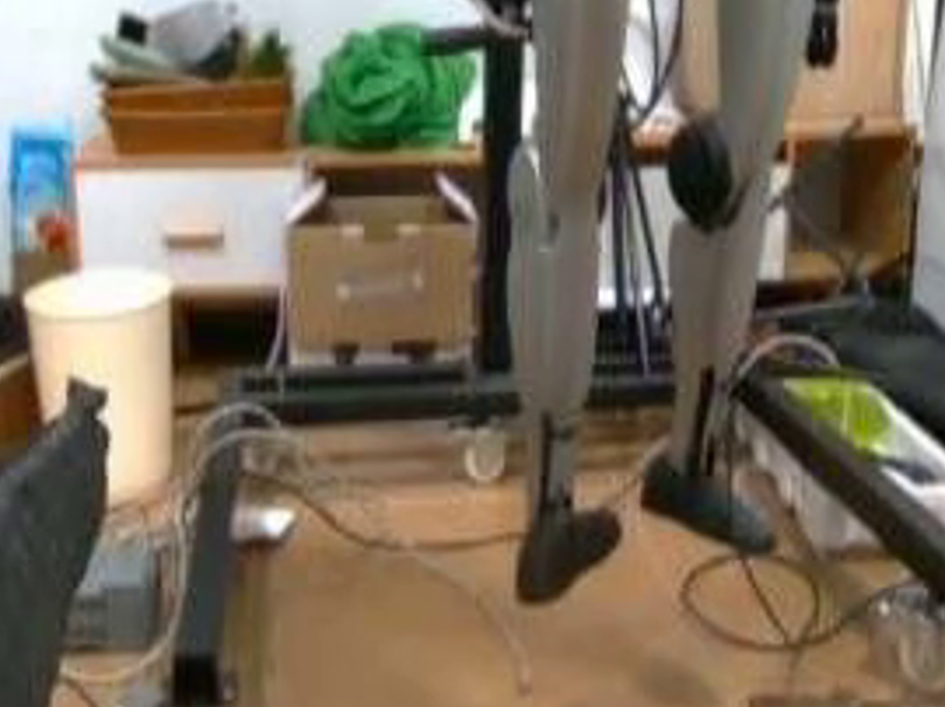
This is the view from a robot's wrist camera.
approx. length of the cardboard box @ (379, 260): 0.35 m
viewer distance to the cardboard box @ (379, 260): 2.15 m
